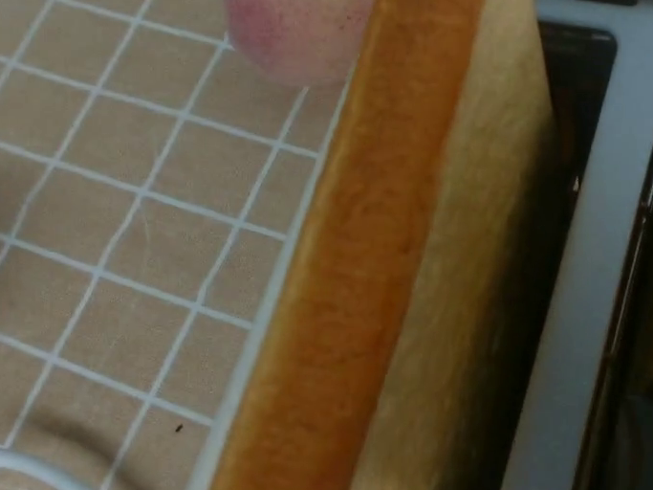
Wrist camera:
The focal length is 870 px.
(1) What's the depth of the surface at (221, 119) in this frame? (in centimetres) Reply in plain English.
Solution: The surface at (221, 119) lies at roughly 40.3 cm from the camera.
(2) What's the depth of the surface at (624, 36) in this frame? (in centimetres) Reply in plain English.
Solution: The surface at (624, 36) lies at roughly 17.4 cm from the camera.
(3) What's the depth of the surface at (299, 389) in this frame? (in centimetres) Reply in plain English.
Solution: The surface at (299, 389) lies at roughly 10.9 cm from the camera.
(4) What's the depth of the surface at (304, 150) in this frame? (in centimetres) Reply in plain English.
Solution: The surface at (304, 150) lies at roughly 38.4 cm from the camera.
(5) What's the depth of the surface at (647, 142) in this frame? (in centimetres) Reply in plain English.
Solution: The surface at (647, 142) lies at roughly 16.3 cm from the camera.
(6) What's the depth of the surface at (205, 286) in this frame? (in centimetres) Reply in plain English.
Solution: The surface at (205, 286) lies at roughly 37.3 cm from the camera.
